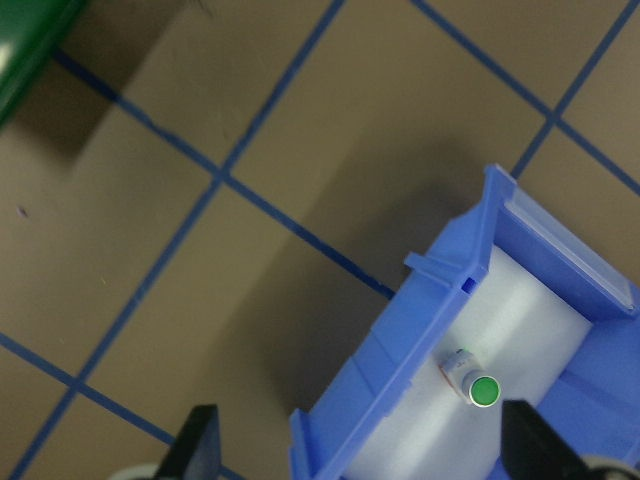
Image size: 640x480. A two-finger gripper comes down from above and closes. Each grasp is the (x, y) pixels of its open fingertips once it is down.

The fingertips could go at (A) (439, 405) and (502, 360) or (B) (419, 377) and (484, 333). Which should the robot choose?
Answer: A

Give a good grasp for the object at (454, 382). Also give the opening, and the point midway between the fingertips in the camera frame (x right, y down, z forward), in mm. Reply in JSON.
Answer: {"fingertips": [[441, 391], [491, 361]], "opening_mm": 56, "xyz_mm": [136, 131, 442]}

